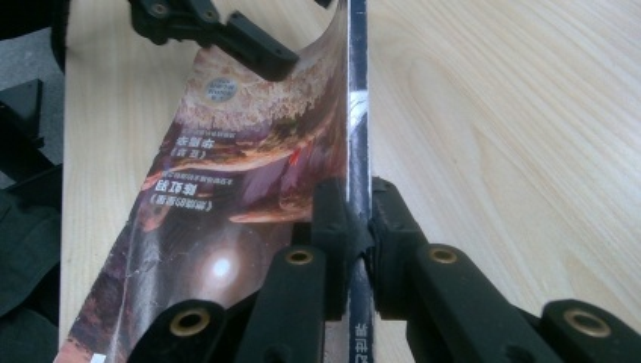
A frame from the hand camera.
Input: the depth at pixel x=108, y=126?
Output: 23.7 centimeters
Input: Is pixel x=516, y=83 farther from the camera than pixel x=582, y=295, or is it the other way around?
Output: pixel x=516, y=83
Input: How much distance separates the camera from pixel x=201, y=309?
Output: 5.9 centimeters
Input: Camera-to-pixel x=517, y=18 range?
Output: 24.6 centimeters
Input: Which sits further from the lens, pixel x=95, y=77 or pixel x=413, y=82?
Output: pixel x=95, y=77
